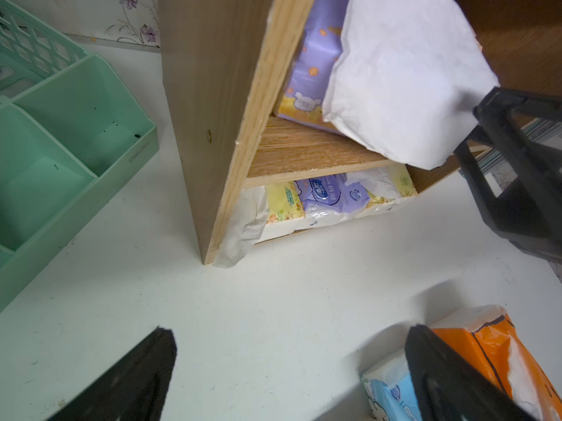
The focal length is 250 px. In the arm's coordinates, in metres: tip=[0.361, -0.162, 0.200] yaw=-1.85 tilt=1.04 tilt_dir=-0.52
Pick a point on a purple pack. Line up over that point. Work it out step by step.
Purple pack: pixel (300, 105)
Where the gripper would land: (223, 346)
Gap right in the picture ~ 0.005 m
Gap up in the picture ~ 0.123 m
Picture right, in the arm's axes = (cos(yaw), sin(yaw)) = (cos(-1.85), sin(-1.85)) = (-0.276, -0.961)
Picture up, in the arm's axes = (-sin(yaw), cos(yaw)) = (0.961, -0.276)
Move = gap right * picture right + gap up * picture up = 0.005 * (-0.276, -0.961) + 0.123 * (0.961, -0.276) = (0.117, -0.039) m
Goal = tip + move = (0.361, -0.162) + (0.117, -0.039) = (0.478, -0.201) m
Length of the move = sqrt(0.117**2 + (-0.039)**2) = 0.123 m
Lined up before moving (within 0.02 m)? 0.123 >= 0.02, so no
